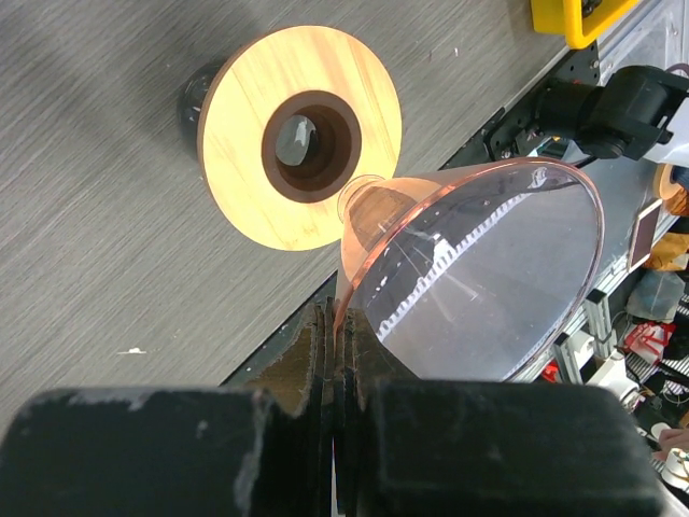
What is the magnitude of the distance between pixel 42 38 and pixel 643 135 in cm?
50.0

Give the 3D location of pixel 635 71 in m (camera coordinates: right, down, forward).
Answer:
(0.287, -0.187, 0.413)

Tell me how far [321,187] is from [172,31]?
0.547 ft

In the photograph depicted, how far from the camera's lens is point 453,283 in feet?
0.609

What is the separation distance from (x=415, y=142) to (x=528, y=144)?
0.181 meters

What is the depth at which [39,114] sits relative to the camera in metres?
0.273

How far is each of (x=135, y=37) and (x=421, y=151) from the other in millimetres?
287

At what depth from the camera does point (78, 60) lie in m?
0.272

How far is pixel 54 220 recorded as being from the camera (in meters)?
0.302

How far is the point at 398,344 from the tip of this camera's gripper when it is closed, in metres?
0.045

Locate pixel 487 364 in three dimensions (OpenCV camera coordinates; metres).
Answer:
(0.062, 0.046, 0.185)

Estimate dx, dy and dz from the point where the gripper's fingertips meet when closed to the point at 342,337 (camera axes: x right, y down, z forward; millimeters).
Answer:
(3, 1, -41)

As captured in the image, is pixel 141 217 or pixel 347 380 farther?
pixel 141 217

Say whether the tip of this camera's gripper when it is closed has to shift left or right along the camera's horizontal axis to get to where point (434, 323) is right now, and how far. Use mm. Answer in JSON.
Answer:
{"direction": "right", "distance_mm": 42}

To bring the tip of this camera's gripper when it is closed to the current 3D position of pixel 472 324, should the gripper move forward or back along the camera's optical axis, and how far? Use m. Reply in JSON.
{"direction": "forward", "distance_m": 0.037}

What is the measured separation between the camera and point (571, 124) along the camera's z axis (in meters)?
0.477

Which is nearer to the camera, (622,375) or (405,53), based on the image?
(405,53)

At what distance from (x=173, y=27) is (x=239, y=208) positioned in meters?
0.166

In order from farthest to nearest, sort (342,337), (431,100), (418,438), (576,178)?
(431,100)
(576,178)
(342,337)
(418,438)

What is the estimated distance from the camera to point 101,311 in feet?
1.138

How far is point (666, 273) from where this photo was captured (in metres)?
2.883

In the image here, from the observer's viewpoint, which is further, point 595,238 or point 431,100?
point 431,100

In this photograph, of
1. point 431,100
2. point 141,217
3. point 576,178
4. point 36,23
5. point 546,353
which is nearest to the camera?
point 576,178

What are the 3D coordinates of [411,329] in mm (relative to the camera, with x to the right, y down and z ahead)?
(29, 29, 183)

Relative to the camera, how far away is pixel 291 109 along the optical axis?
214 mm

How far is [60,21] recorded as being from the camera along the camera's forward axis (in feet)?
0.853

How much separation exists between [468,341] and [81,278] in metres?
0.298
